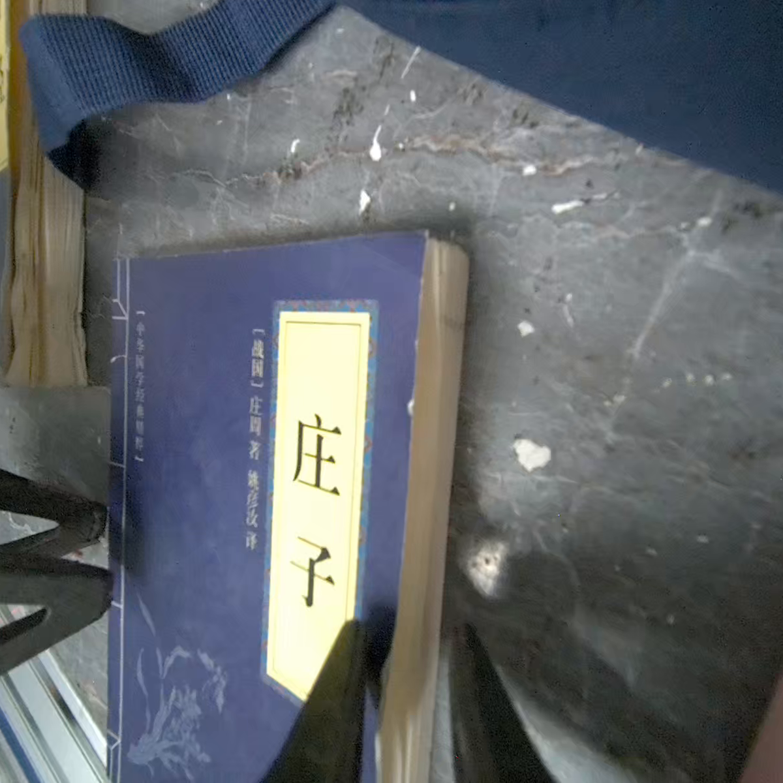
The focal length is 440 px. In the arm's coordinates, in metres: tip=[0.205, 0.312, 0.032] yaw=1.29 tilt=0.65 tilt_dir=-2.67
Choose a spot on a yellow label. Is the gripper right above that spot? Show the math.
Yellow label: pixel (320, 509)
Spot straight below the gripper: (405, 642)
Offset right in the image ≈ -0.022 m
Offset up in the image ≈ 0.024 m
Image right, in the arm's axes = (cos(yaw), sin(yaw)) = (cos(1.29), sin(1.29)) = (0.277, 0.961)
Image up, in the arm's axes = (-sin(yaw), cos(yaw)) = (-0.961, 0.277)
Move = offset right × image right + offset up × image up = -0.022 × (0.277, 0.961) + 0.024 × (-0.961, 0.277) = (-0.029, -0.014) m
Goal = tip + move = (0.205, 0.312) + (-0.029, -0.014) = (0.176, 0.298) m
Distance to move = √((-0.029)² + (-0.014)²) = 0.032 m
Lined up (within 0.02 m)? 0.032 ≥ 0.02, so no
